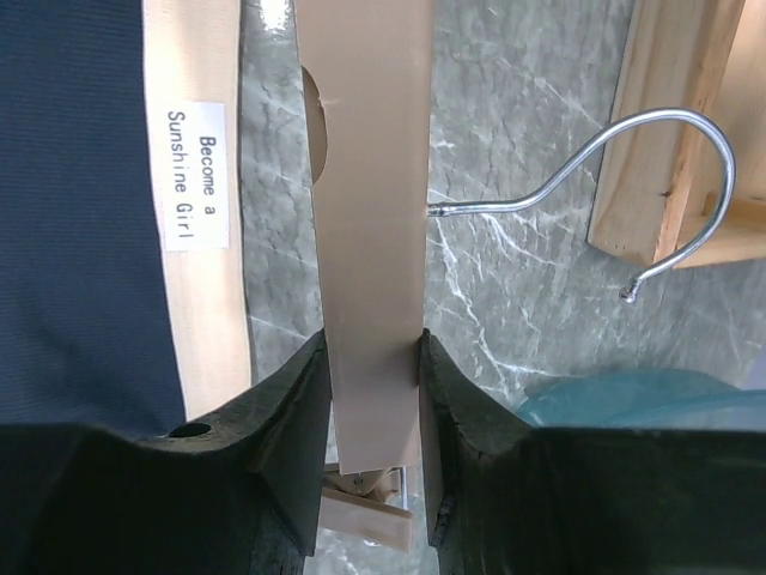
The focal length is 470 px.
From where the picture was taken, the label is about 20.4 cm away.
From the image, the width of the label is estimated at 2.6 cm.
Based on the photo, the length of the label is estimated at 6.4 cm.
